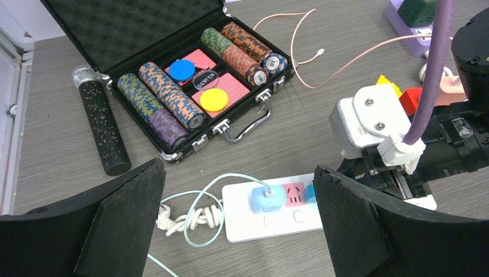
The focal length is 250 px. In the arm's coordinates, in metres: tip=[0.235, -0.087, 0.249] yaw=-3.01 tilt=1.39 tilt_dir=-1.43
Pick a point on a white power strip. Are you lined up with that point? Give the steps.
White power strip: pixel (250, 226)
Where the gripper would land if lowered vertically: (243, 230)
Gap right in the picture ~ 0.010 m
Gap up in the picture ~ 0.005 m
Picture right, in the arm's axes = (cos(yaw), sin(yaw)) = (cos(-3.01), sin(-3.01)) = (-0.991, -0.131)
Picture up, in the arm's axes = (-sin(yaw), cos(yaw)) = (0.131, -0.991)
Move = gap right * picture right + gap up * picture up = 0.010 * (-0.991, -0.131) + 0.005 * (0.131, -0.991) = (-0.009, -0.006) m
Target = tip + move = (0.235, -0.087) + (-0.009, -0.006) = (0.226, -0.093) m
Distance to move = sqrt((-0.009)**2 + (-0.006)**2) = 0.011 m
Lined up (within 0.02 m)? 0.011 < 0.02, so yes
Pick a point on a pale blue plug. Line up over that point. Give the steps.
Pale blue plug: pixel (267, 204)
Where the gripper would land if lowered vertically: (243, 230)
Gap right in the picture ~ 0.030 m
Gap up in the picture ~ 0.023 m
Picture right, in the arm's axes = (cos(yaw), sin(yaw)) = (cos(-3.01), sin(-3.01)) = (-0.991, -0.131)
Picture up, in the arm's axes = (-sin(yaw), cos(yaw)) = (0.131, -0.991)
Move = gap right * picture right + gap up * picture up = 0.030 * (-0.991, -0.131) + 0.023 * (0.131, -0.991) = (-0.027, -0.027) m
Target = tip + move = (0.235, -0.087) + (-0.027, -0.027) = (0.208, -0.114) m
Distance to move = sqrt((-0.027)**2 + (-0.027)**2) = 0.038 m
Already lined up (within 0.02 m)? 0.038 >= 0.02, so no
